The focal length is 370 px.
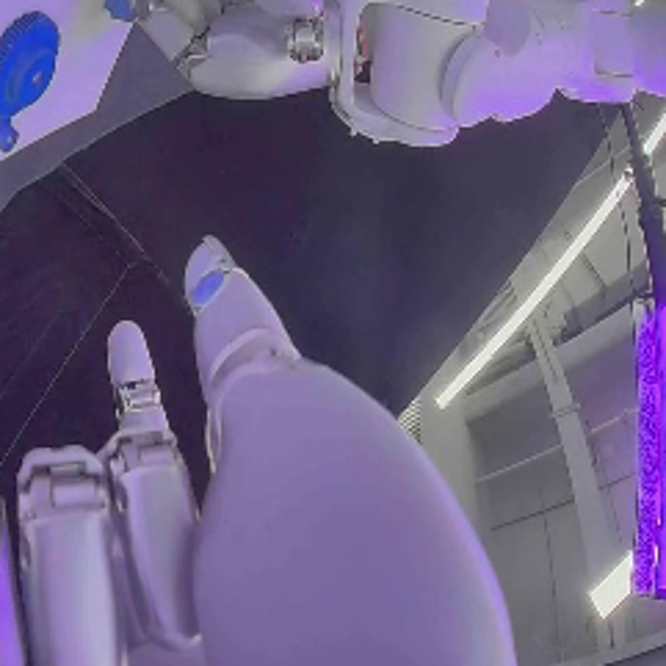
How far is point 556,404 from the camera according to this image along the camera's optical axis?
2.321m

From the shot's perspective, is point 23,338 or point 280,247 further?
point 280,247

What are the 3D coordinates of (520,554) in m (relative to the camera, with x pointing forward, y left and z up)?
(2.416, -1.435, -1.198)

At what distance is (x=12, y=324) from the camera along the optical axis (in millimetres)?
550

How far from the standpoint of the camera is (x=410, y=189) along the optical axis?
3.578ft

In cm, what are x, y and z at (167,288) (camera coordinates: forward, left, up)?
(86.6, 40.4, 9.7)

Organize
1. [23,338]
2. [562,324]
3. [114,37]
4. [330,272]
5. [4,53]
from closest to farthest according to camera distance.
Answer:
1. [4,53]
2. [114,37]
3. [23,338]
4. [330,272]
5. [562,324]

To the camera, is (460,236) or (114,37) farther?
(460,236)

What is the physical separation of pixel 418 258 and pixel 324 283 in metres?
0.312

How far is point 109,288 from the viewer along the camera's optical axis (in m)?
0.752

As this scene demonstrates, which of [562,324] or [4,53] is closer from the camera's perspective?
[4,53]

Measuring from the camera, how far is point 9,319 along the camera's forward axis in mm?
546

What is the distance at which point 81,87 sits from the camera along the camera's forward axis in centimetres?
26.7

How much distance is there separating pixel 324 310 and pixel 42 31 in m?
1.021

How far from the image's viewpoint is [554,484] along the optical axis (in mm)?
2482

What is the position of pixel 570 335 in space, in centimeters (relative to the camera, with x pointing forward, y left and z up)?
(293.3, -201.9, 4.6)

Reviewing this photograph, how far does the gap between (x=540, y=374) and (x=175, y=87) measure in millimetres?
2981

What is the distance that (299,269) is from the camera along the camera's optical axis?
42.48 inches

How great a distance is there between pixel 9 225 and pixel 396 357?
1.182m

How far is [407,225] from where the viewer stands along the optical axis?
1135 millimetres

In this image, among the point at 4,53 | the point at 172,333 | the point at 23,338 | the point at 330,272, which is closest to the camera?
the point at 4,53

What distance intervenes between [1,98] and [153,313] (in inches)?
28.28

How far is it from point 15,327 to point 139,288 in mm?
305
